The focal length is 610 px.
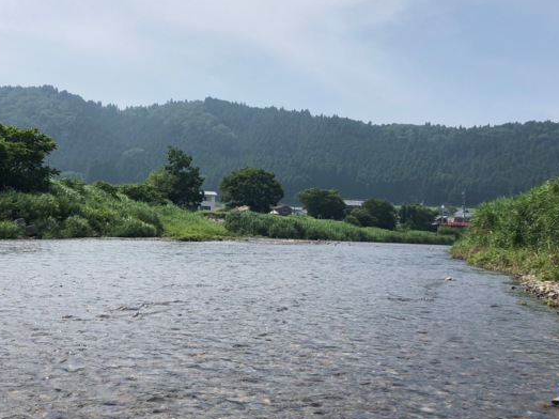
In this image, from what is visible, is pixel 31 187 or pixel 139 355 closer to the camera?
pixel 139 355

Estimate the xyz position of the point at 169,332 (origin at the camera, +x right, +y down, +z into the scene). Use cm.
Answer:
(-198, 222, 1071)

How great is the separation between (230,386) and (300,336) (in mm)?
3738

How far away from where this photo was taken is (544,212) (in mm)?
28878

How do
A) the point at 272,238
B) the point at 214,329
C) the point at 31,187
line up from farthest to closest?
the point at 272,238, the point at 31,187, the point at 214,329

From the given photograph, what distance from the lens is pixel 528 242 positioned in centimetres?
3096

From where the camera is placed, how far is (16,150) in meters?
51.2

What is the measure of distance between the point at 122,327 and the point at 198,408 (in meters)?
4.85

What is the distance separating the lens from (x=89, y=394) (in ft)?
22.2

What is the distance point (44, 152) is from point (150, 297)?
45.3 metres

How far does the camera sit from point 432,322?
1331 centimetres

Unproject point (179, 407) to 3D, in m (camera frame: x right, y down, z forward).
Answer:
(-1.10, 2.17, 6.50)

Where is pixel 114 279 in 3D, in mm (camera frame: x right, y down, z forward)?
(-5275, 2244, 19026)

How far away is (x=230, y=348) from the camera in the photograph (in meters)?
9.60

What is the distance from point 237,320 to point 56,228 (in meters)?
37.1

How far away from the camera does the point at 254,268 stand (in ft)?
89.2

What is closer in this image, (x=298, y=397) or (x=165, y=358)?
(x=298, y=397)

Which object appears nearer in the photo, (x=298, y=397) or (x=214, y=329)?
(x=298, y=397)

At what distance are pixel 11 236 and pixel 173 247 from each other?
11.4 meters

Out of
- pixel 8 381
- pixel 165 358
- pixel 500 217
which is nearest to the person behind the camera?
pixel 8 381

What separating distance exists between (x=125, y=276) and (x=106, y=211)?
3605 centimetres

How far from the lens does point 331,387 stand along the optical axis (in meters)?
7.63

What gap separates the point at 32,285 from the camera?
16.1m
